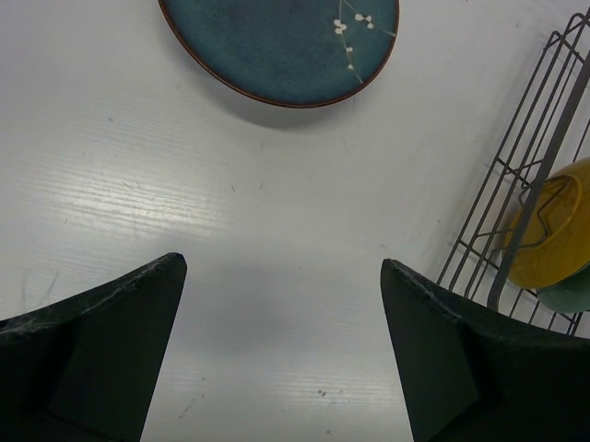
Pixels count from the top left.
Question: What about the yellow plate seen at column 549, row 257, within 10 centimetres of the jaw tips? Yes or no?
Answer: no

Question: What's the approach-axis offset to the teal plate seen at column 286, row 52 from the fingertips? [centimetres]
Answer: 23.6

